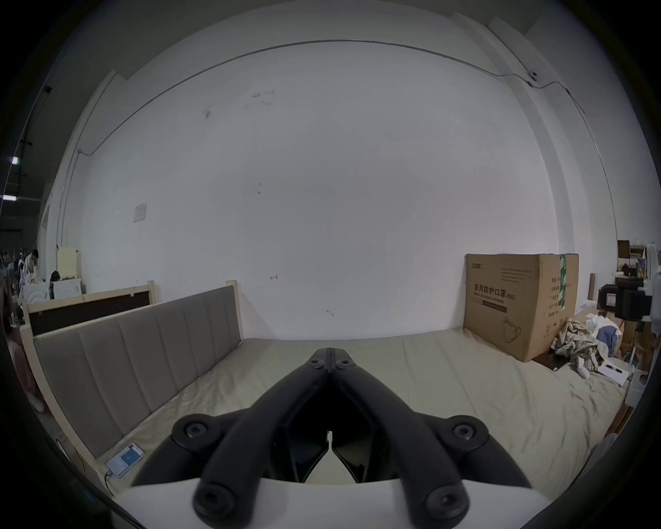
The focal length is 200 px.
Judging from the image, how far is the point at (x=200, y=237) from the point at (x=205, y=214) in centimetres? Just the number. 16.5
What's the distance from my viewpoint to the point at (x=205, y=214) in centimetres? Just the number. 117.6
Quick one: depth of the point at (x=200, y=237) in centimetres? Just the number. 118.2
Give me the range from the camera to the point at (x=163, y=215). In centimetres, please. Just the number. 119.1
